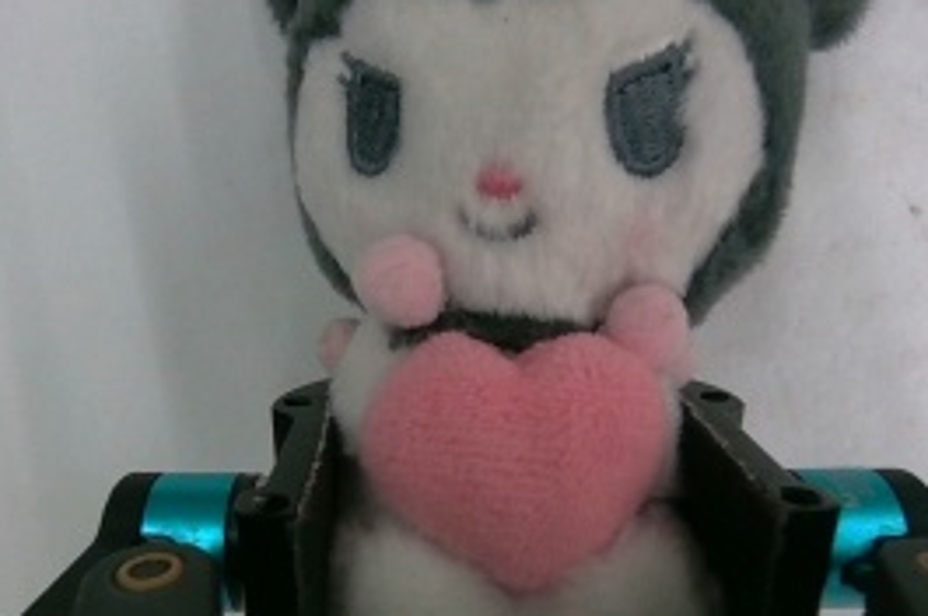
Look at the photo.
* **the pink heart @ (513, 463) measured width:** 2.7 cm
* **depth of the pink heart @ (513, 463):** 7.0 cm
